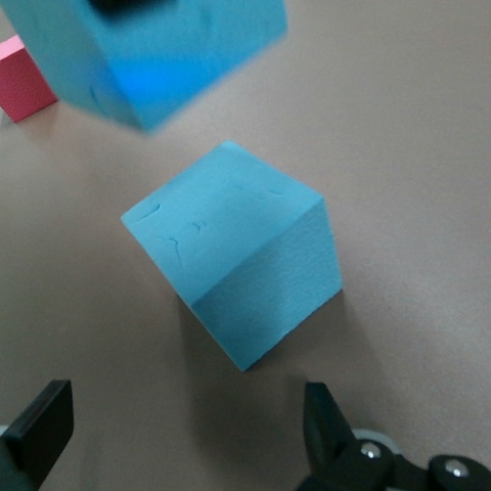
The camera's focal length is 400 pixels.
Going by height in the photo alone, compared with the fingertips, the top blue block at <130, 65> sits higher.
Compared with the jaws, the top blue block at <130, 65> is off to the left.
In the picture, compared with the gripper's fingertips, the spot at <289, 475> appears lower.
